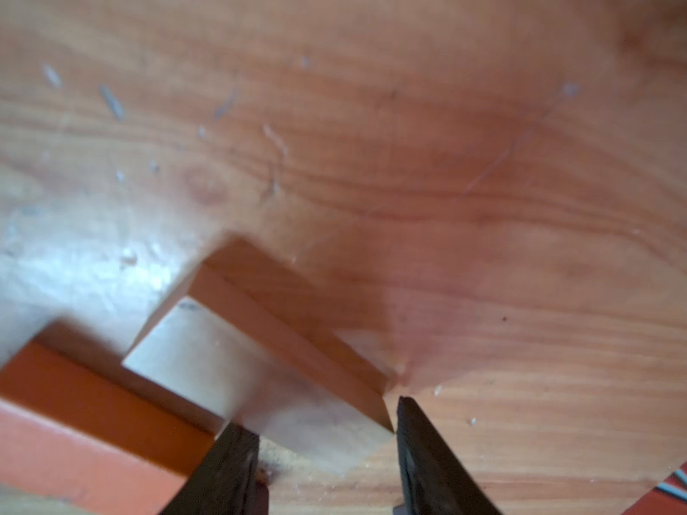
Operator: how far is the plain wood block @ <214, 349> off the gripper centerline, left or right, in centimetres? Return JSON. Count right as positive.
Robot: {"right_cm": -2.8}
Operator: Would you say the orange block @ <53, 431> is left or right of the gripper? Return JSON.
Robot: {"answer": "left"}
